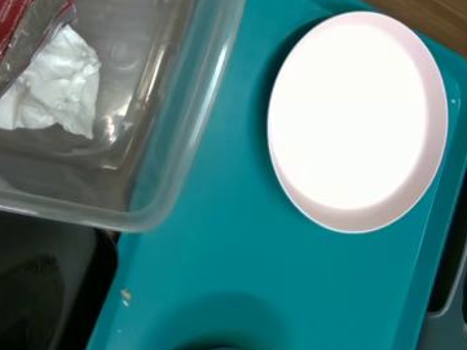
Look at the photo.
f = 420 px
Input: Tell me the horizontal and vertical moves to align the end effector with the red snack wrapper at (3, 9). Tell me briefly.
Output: Go 13.3 centimeters left and 3.3 centimeters up.
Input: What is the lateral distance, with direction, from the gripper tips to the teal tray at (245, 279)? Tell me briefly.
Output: 1.7 centimeters left, roughly.
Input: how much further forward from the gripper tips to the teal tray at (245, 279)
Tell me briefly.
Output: Something like 18.4 centimeters.
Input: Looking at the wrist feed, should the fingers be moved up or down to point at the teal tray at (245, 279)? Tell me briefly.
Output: In the picture, down.
